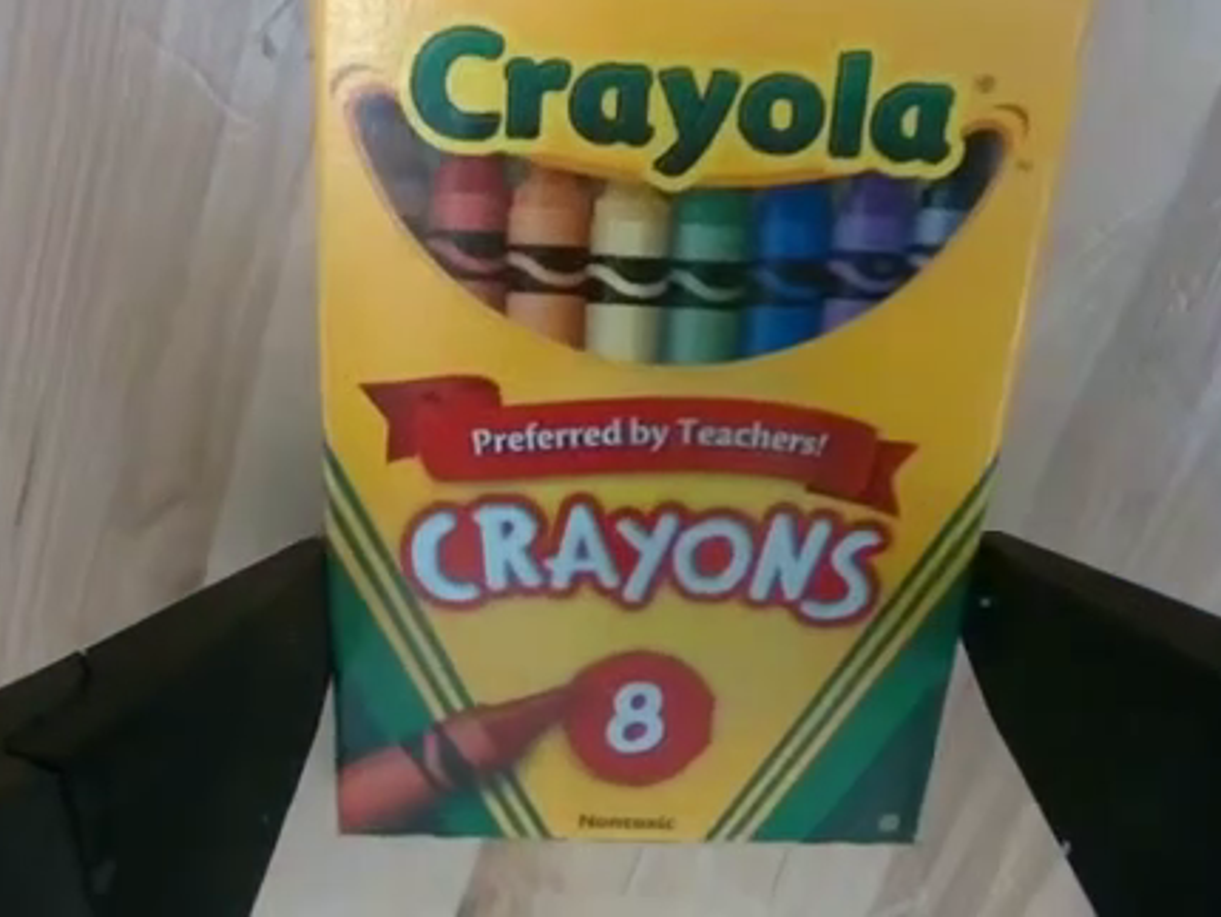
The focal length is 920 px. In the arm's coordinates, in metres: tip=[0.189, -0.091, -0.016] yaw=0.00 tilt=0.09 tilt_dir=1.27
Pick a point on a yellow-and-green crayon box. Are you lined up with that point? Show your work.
Yellow-and-green crayon box: pixel (671, 435)
Where the gripper would land: (662, 575)
Gap right in the picture ≈ -0.001 m
Gap up in the picture ≈ 0.021 m
Picture right, in the arm's axes = (cos(yaw), sin(yaw)) = (cos(0.00), sin(0.00)) = (1.000, 0.000)
Picture up, in the arm's axes = (-sin(yaw), cos(yaw)) = (0.000, 1.000)
Move = gap right × picture right + gap up × picture up = -0.001 × (1.000, 0.000) + 0.021 × (0.000, 1.000) = (-0.001, 0.021) m
New position = tip + move = (0.189, -0.091) + (-0.001, 0.021) = (0.188, -0.070) m
Length of the move = √((-0.001)² + 0.021²) = 0.021 m
Lined up (within 0.02 m)? 0.021 ≥ 0.02, so no
